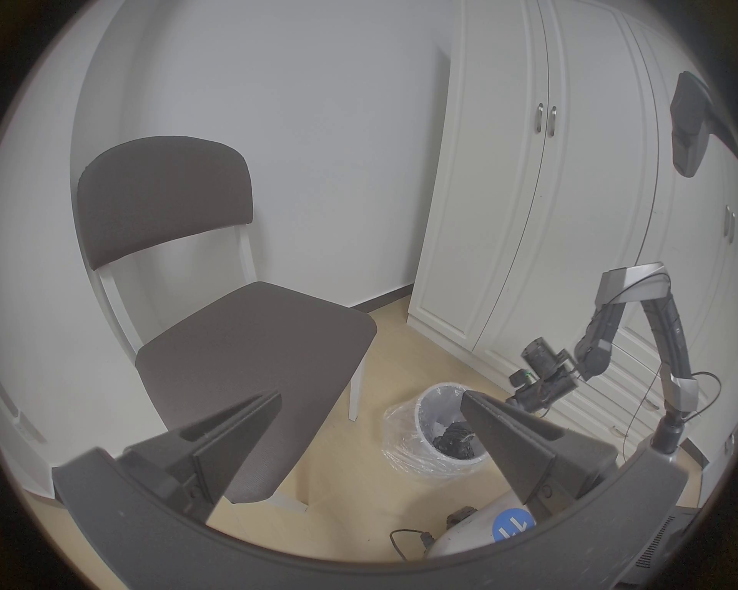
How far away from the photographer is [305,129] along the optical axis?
1.689 feet

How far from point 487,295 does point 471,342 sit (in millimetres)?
239

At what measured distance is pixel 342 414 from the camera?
638 millimetres

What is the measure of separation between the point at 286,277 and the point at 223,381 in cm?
54.9

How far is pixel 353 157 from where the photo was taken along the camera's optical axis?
677 mm

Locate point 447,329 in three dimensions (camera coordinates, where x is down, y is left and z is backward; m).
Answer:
(0.166, -0.386, -0.917)

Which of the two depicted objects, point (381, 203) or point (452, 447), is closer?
point (452, 447)

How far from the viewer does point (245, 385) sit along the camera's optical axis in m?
0.239

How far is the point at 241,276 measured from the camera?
1.994ft

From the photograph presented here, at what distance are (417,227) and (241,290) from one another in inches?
40.15

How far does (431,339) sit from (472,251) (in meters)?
0.518

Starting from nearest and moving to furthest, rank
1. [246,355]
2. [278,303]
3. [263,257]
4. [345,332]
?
[246,355] → [345,332] → [278,303] → [263,257]

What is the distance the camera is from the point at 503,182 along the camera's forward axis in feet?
1.822

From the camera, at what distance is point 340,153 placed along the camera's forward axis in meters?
0.636

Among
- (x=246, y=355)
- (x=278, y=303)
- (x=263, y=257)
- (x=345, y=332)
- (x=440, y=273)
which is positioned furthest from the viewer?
(x=440, y=273)

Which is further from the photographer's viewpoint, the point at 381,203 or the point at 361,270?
the point at 361,270

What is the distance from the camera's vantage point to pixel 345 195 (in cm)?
74.1

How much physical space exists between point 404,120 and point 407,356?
44.16 inches

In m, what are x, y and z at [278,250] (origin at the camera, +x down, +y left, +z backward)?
(-0.163, 0.325, -0.665)

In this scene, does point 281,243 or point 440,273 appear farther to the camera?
point 440,273

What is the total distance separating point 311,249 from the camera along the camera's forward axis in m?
0.755

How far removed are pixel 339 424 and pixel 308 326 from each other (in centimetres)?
44.8

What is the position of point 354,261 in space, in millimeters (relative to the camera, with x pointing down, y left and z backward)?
(-165, 68, -936)
